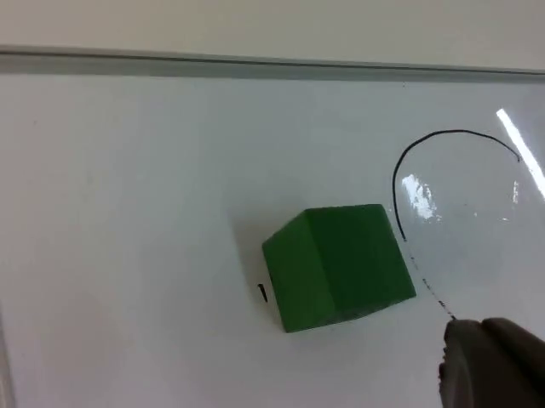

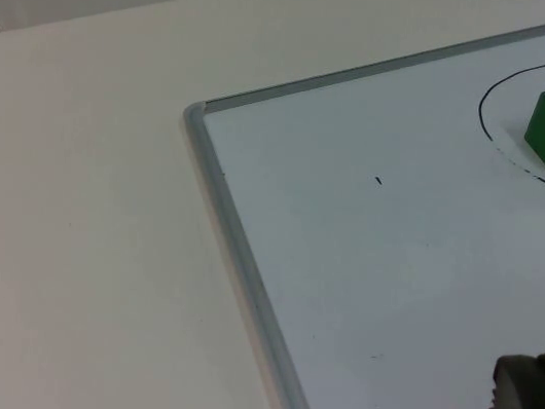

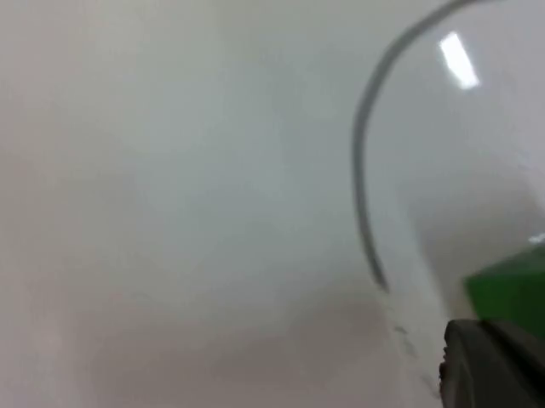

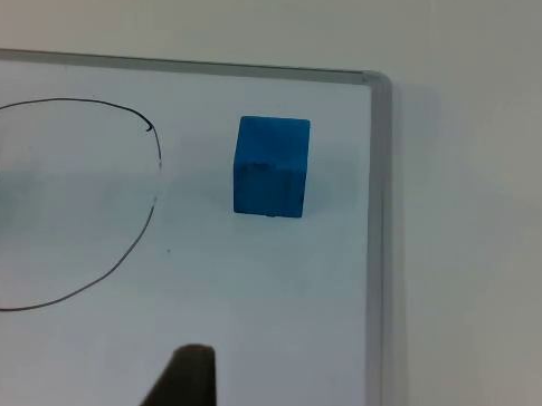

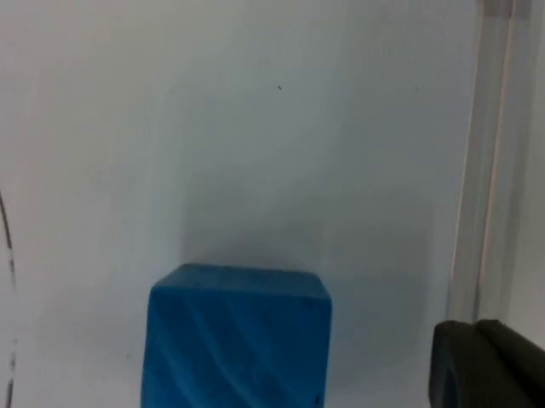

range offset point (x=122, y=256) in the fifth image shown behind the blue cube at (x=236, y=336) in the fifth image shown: 0.053 meters.
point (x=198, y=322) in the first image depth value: 0.253 meters.
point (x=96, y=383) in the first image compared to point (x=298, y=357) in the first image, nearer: Point (x=96, y=383) in the first image.
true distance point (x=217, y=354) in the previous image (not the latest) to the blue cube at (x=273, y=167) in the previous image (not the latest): 0.125 meters.
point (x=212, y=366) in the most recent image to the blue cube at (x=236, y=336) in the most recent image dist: 0.010 meters.
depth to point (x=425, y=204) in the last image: 0.189 meters.
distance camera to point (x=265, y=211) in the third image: 0.152 meters.
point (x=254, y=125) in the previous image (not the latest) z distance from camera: 0.470 meters.
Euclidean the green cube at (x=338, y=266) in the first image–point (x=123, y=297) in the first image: 0.100 meters.
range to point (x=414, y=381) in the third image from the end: 0.158 meters.
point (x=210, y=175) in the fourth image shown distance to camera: 0.509 meters.
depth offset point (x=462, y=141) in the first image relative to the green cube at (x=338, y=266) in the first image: 0.171 meters.
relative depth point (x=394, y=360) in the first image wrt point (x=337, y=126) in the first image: -0.059 meters.
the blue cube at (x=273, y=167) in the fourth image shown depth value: 0.445 meters.
